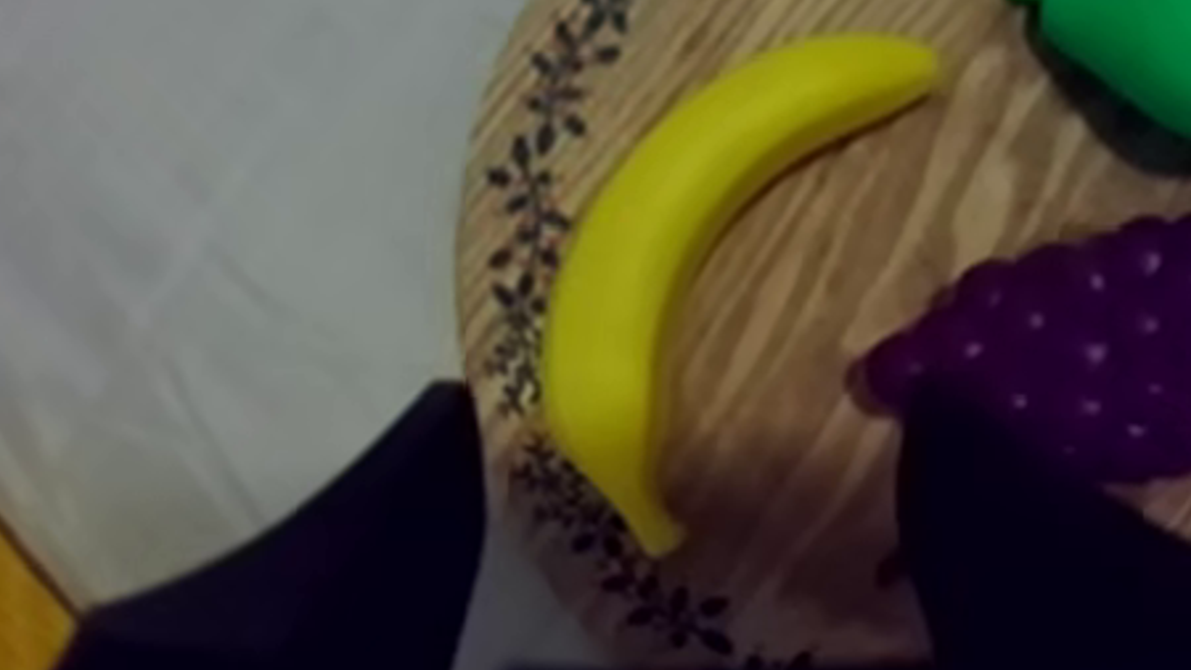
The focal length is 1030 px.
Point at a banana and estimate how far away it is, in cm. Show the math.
Location: (678, 226)
Endpoints: (578, 468), (824, 35)
Span in pixels = sqrt((824 - 578)^2 + (468 - 35)^2) = 498 px
Real span ≈ 13.5 cm
Depth = focal length * real span / span in pixels = 1030 * 13.5 / 498 = 27.9 cm
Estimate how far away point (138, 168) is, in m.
0.350
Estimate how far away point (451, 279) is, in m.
0.317
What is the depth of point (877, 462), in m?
0.283
